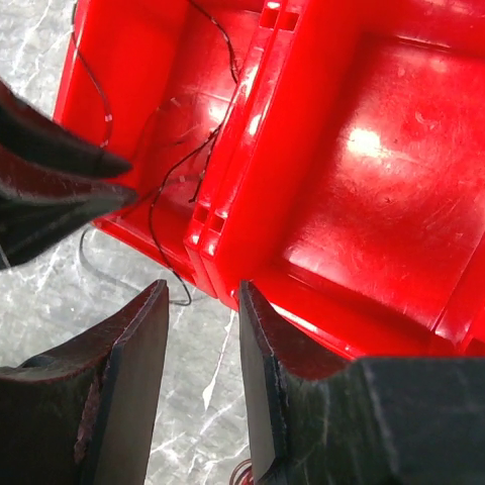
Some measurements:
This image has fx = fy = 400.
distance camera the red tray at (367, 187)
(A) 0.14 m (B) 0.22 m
B

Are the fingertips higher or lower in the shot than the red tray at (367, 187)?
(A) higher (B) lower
B

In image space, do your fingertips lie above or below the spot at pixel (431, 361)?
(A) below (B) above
B

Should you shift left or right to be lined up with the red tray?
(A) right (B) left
A

